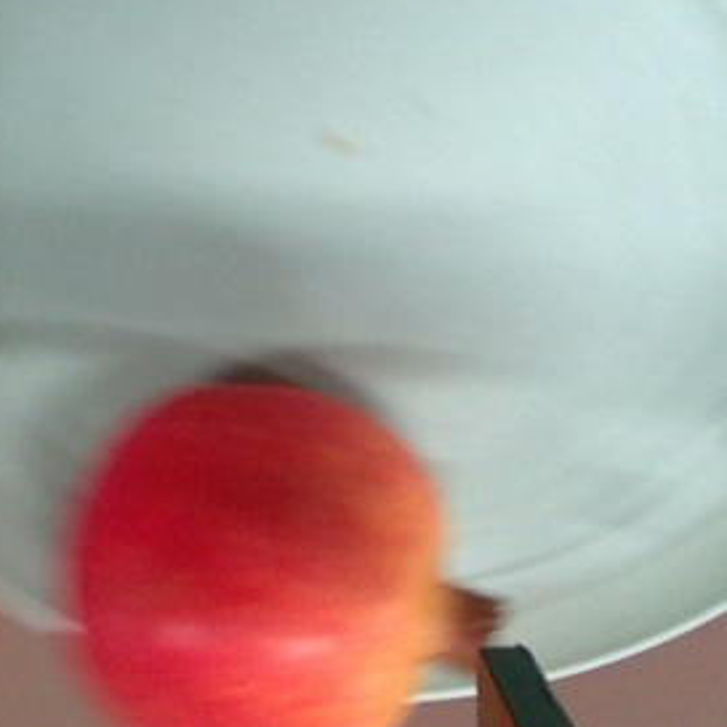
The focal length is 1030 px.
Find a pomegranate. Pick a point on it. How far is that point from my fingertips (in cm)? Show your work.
Where the fingertips would meet: at (175, 669), depth: about 16.4 cm
Pomegranate: at (248, 579), depth: about 17.7 cm
Ahead = object depth - fingertip depth = 17.7 - 16.4 = 1.3 cm
Right of the fingertips: about 1.2 cm
Down from the fingertips: about -1.1 cm
Distance = sqrt(ahead^2 + right^2 + down^2) = sqrt(1.3^2 + 1.2^2 + (-1.1)^2) = 2.1 cm
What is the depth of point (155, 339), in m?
0.214
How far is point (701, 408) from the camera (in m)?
0.213
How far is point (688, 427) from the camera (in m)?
0.215
